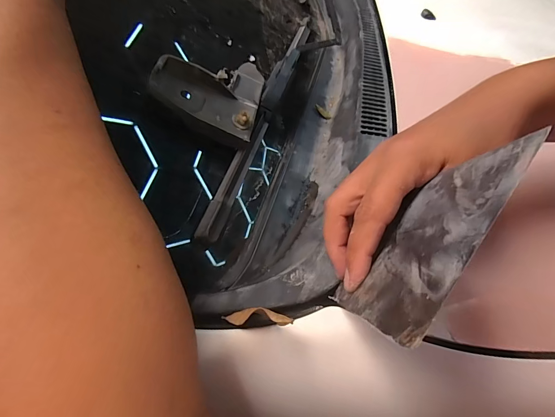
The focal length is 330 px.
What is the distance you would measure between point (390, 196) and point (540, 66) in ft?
0.49

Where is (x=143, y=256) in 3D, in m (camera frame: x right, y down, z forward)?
(-0.056, 0.020, 0.141)

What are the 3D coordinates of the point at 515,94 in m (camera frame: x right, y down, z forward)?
(0.150, -0.071, 0.204)

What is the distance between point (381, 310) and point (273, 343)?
3.01 inches

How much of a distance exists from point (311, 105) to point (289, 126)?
0.191 feet

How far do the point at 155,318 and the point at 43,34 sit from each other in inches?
5.45

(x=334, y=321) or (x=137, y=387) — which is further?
(x=334, y=321)

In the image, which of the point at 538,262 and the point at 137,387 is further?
the point at 538,262

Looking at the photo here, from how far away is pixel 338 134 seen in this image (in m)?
0.36

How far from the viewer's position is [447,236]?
140mm

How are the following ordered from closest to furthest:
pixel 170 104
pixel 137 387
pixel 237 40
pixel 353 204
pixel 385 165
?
1. pixel 137 387
2. pixel 385 165
3. pixel 353 204
4. pixel 170 104
5. pixel 237 40

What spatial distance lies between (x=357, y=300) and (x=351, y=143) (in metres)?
0.19

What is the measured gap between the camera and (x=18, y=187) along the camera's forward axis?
12.3cm

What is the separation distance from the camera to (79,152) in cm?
14.4

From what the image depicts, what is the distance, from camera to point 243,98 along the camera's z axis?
0.30m

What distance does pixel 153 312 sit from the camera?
0.432ft

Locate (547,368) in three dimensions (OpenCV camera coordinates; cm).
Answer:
(20.6, 12.2, 25.2)

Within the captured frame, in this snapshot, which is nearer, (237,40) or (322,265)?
(322,265)

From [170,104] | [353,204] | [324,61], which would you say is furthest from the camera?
[324,61]

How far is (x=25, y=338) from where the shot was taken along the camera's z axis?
10.6cm

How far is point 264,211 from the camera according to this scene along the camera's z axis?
0.936ft

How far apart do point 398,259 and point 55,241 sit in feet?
0.50

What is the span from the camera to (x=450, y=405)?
23.3 centimetres
